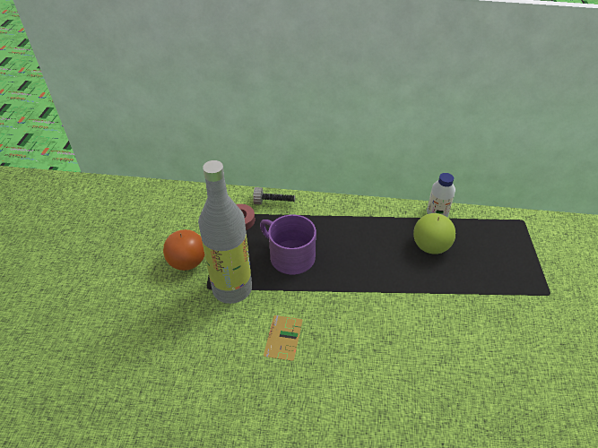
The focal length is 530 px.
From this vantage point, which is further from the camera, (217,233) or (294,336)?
(294,336)

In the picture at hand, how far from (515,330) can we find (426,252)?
8.81 inches

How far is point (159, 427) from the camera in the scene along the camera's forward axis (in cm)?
83.8

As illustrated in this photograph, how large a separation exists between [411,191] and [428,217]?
0.58m

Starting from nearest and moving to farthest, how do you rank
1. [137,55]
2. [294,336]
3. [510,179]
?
[294,336] → [137,55] → [510,179]

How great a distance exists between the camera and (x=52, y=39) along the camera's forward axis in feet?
4.59

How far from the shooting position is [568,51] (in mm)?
1235

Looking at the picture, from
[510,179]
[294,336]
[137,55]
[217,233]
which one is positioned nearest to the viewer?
[217,233]

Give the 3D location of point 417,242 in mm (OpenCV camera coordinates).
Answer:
(239, 37, 1057)

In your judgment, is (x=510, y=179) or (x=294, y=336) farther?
(x=510, y=179)

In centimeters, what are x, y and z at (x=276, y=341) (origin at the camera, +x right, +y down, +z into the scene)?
(-3.9, 20.9, 94.1)

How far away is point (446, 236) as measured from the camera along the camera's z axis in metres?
1.03

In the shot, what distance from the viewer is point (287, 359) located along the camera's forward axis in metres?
0.92

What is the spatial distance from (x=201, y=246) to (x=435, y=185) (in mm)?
499

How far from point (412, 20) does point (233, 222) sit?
709 millimetres

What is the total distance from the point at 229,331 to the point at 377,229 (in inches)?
15.11

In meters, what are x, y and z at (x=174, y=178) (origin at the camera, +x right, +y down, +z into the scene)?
(-0.395, -0.143, 1.702)

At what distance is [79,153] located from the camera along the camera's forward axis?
167.5 centimetres

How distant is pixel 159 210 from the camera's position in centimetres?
117.3

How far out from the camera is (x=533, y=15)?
118.7cm

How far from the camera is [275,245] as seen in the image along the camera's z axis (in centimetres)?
100.0

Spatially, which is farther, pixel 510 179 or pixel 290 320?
pixel 510 179

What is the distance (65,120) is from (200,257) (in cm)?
83.1
